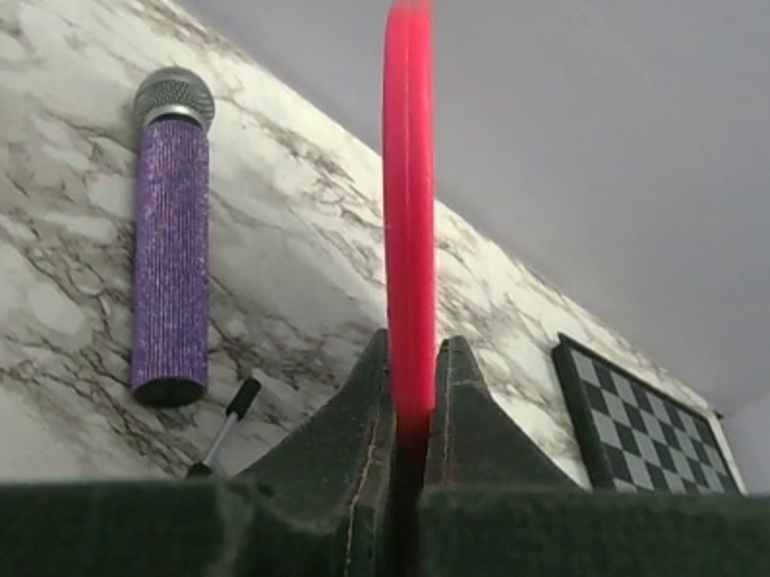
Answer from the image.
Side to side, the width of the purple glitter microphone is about 38 mm.
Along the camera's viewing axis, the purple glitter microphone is 477 mm out.
